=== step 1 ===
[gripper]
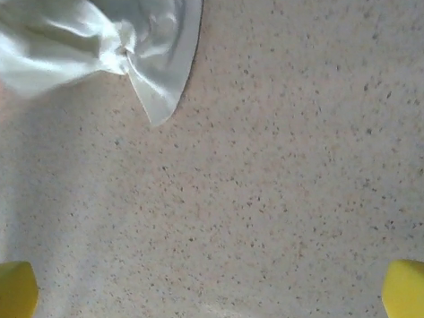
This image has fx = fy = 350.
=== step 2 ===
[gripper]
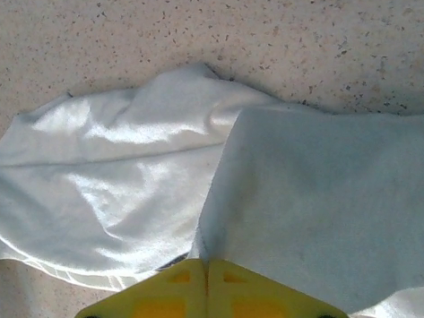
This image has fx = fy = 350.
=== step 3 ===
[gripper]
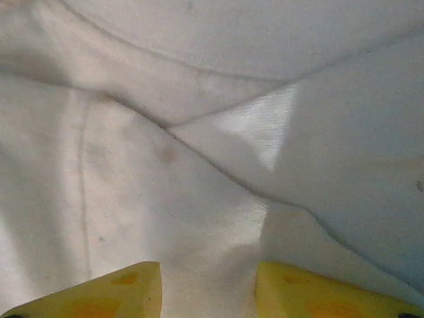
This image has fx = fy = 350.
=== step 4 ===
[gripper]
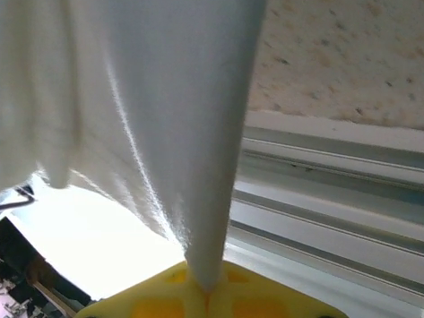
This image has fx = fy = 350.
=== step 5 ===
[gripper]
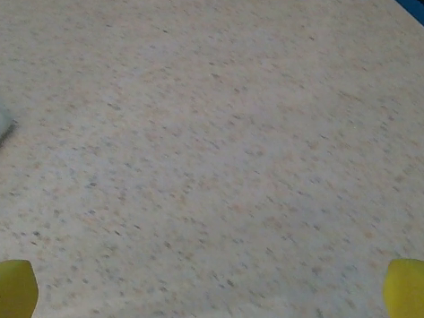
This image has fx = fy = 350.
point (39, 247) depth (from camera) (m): 0.198
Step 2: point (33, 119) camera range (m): 0.378
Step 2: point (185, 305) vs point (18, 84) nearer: point (185, 305)
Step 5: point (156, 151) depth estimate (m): 0.241
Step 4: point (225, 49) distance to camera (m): 0.123
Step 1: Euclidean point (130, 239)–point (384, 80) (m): 0.281
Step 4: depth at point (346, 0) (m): 0.096
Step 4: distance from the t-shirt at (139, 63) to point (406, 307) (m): 0.169
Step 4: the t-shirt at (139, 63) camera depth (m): 0.145
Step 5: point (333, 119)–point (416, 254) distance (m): 0.106
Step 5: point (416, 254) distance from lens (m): 0.197
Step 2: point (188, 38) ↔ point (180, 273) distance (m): 0.206
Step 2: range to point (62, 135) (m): 0.351
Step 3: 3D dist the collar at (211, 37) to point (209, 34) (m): 0.001
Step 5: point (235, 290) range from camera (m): 0.185
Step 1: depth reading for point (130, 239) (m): 0.373
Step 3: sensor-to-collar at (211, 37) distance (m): 0.096
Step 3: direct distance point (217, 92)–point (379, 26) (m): 0.043
